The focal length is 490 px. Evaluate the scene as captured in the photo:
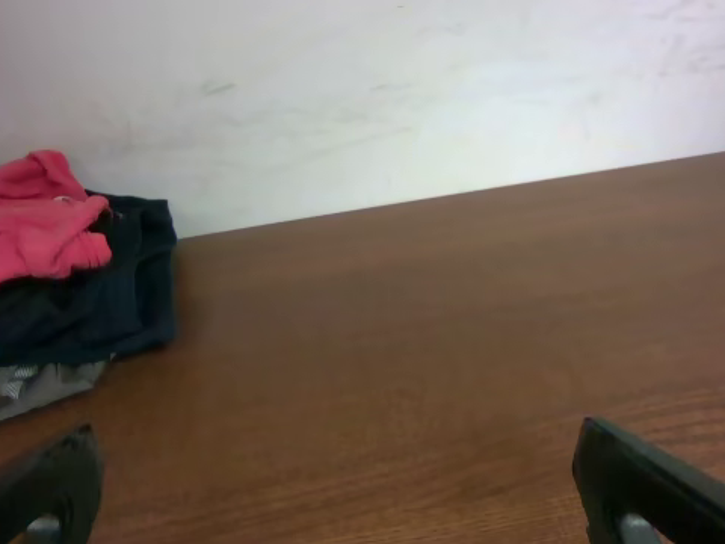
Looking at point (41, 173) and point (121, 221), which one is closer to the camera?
point (121, 221)

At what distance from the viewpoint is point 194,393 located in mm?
364

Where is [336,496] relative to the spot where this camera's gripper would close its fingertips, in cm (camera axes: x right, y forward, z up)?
(-1.0, 18.4, -9.5)

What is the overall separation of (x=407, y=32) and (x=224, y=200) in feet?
0.945

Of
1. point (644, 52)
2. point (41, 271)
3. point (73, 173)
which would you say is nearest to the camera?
point (41, 271)

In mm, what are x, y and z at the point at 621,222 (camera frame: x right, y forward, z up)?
(277, 535, 53)

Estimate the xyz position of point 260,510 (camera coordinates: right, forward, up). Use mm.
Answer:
(-58, 275, -135)

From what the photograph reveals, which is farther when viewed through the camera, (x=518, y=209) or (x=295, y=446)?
(x=518, y=209)

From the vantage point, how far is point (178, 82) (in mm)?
527

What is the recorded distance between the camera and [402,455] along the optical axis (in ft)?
0.983

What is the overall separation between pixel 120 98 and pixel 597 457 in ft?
1.898

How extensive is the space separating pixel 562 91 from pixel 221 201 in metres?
0.441

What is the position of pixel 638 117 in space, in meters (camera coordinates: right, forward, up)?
(0.355, 0.644, 0.200)

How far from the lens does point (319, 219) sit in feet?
2.028

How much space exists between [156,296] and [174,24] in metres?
0.293

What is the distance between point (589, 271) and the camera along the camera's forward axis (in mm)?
461

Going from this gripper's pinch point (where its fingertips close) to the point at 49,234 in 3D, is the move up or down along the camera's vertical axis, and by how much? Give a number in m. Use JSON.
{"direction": "up", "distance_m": 0.064}

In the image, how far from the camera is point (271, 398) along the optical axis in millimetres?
352

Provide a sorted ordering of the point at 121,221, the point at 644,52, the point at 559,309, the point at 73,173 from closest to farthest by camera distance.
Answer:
1. the point at 559,309
2. the point at 121,221
3. the point at 73,173
4. the point at 644,52

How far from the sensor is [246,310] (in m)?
0.454

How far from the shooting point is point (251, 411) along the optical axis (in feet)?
1.121

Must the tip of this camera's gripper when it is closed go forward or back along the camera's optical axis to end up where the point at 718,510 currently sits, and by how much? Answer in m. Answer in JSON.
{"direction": "back", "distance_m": 0.032}

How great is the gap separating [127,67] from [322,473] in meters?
0.463

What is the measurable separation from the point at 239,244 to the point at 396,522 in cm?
39.4

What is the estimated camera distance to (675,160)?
0.675 metres

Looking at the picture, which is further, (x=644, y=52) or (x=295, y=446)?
(x=644, y=52)

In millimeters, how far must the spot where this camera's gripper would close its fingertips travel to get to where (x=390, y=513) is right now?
199
